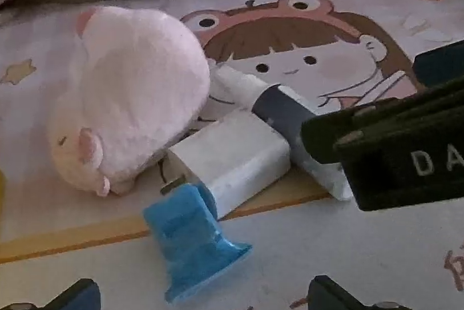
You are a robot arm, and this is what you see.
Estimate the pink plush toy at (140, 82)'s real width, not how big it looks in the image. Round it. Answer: 7 cm
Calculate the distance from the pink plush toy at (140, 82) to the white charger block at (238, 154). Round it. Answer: 6 cm
